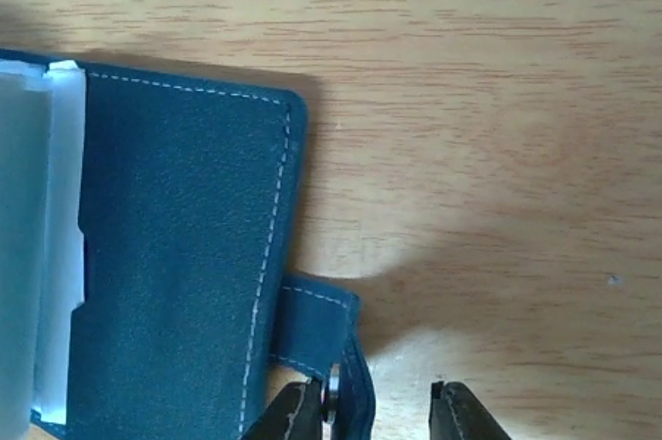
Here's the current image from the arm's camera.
Prompt: alignment move for the card holder near (191,159)?
Response: 4.2 cm left, 2.5 cm up

Prompt: What advance is still needed to bring the fingertips level with the card holder near (191,159)?
Response: 5.2 cm

